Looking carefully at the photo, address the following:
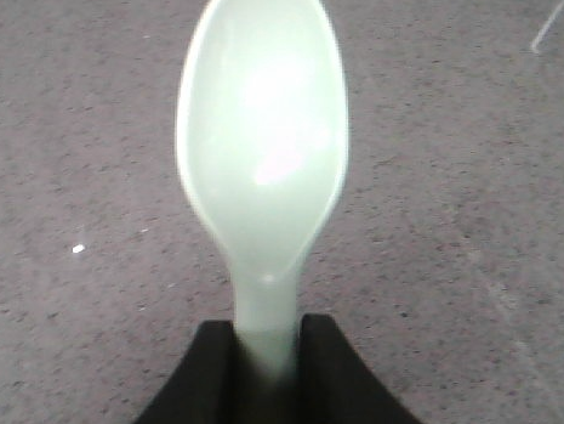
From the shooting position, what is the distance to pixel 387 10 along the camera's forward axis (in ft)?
1.69

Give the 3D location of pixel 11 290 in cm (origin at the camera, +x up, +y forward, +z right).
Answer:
(-5.3, 39.8, -18.0)

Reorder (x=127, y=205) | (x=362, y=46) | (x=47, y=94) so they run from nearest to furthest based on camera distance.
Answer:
(x=127, y=205)
(x=47, y=94)
(x=362, y=46)

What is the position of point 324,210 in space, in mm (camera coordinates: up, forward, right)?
(0, 120, 8)

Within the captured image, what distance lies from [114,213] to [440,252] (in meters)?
0.23

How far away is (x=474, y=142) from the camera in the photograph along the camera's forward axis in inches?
18.30

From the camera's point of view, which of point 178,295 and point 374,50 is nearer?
point 178,295

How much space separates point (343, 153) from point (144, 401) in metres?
0.30

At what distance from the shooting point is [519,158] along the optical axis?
462 mm

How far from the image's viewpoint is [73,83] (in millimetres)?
470

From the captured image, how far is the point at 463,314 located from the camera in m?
0.41

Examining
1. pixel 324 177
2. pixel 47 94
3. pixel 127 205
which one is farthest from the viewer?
pixel 47 94

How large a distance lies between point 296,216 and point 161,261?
308 millimetres

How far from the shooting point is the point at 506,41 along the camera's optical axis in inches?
20.01

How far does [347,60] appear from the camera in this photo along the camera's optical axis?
490 millimetres

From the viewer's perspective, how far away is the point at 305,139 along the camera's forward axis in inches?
4.62

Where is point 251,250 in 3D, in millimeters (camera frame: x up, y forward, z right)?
(-8, 118, -6)

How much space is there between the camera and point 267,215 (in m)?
0.12

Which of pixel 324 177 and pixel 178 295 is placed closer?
pixel 324 177

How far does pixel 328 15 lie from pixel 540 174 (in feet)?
0.70

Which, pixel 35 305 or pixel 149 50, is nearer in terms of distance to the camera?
pixel 35 305

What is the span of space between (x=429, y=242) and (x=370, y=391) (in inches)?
13.90

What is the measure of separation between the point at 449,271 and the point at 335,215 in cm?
8.7
